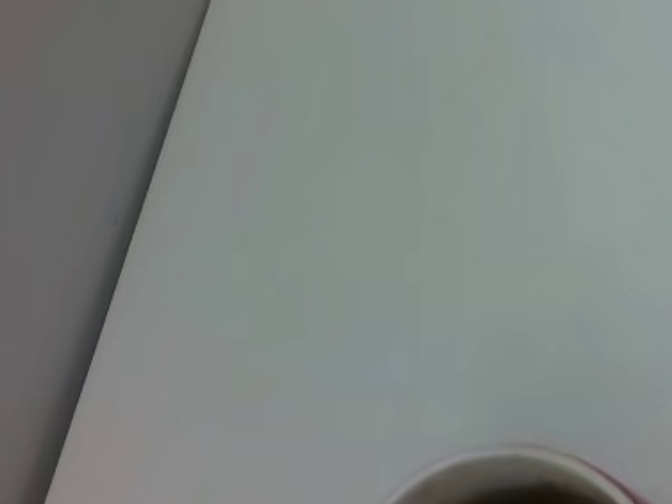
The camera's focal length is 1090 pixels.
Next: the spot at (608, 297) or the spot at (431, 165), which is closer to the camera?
The spot at (608, 297) is closest.
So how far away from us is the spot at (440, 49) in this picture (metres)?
It's about 0.445 m away.
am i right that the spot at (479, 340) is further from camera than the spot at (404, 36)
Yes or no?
No
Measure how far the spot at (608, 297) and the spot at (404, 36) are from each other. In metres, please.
approx 0.158 m
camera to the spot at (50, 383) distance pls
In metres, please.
About 0.423 m.
